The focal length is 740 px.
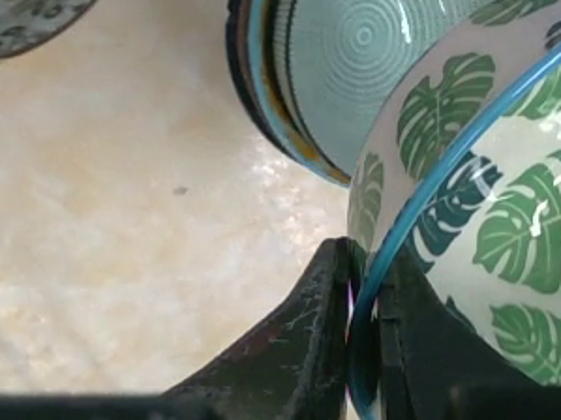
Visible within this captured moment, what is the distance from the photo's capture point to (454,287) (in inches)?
6.93

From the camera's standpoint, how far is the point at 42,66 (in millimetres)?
322

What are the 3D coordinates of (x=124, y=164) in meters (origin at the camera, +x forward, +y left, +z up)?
(0.341, 0.068, 0.021)

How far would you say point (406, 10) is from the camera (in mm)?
282

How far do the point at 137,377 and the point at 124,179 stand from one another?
9.6 cm

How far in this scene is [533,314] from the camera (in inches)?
6.95

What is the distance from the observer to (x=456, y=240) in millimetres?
176

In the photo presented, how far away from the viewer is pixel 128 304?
357 mm

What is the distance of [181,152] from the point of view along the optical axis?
13.61 inches

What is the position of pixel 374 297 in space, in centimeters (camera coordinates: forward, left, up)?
(10.9, -1.4, -1.3)

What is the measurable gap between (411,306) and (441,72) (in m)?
0.047

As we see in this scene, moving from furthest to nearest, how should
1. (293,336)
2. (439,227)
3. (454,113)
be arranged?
(439,227)
(454,113)
(293,336)

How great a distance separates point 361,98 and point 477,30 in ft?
0.497

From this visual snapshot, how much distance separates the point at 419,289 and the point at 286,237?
10.24 inches

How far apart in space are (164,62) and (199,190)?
0.061m

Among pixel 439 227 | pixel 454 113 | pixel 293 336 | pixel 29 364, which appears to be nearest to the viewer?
pixel 293 336

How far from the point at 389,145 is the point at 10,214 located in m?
0.243

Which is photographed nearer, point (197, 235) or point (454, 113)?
point (454, 113)

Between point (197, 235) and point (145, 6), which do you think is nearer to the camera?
point (145, 6)

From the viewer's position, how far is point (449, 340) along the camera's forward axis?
0.295 feet

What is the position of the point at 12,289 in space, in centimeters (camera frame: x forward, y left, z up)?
(34.2, 11.5, -3.4)

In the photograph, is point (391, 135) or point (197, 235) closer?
point (391, 135)

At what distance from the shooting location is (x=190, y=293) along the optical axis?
36.4cm
